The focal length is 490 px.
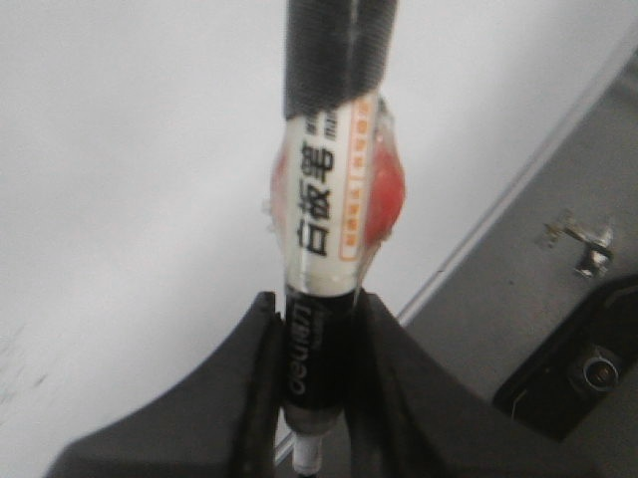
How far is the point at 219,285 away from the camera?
31.2 cm

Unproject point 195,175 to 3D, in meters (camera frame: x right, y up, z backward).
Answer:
(-0.069, 0.023, -0.271)

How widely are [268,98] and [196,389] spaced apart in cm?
21.6

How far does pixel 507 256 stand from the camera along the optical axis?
104.1 centimetres

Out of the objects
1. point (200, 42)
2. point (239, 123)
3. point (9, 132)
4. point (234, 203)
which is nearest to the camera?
point (9, 132)

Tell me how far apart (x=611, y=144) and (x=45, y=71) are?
3.609 feet

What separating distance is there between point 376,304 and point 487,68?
281 mm

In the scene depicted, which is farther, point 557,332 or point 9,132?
point 557,332

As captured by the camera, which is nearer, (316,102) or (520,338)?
(316,102)

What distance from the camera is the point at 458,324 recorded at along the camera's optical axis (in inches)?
40.93

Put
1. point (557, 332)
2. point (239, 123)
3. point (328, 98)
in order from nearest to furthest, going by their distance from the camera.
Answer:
point (328, 98) < point (239, 123) < point (557, 332)

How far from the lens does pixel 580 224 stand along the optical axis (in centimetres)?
101.9

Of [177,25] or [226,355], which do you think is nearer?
[226,355]

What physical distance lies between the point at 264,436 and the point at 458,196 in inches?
13.01

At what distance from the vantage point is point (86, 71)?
22.2 cm

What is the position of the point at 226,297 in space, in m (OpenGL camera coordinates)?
(-0.061, -0.052, -0.319)

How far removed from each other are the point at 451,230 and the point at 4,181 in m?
0.309

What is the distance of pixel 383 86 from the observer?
30.7 cm

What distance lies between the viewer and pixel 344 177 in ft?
0.284

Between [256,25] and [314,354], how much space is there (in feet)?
0.651

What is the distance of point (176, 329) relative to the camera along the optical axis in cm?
31.1

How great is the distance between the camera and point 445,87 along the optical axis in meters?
0.330

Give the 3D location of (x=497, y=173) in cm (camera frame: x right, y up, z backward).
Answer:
(14.4, 3.5, -39.7)
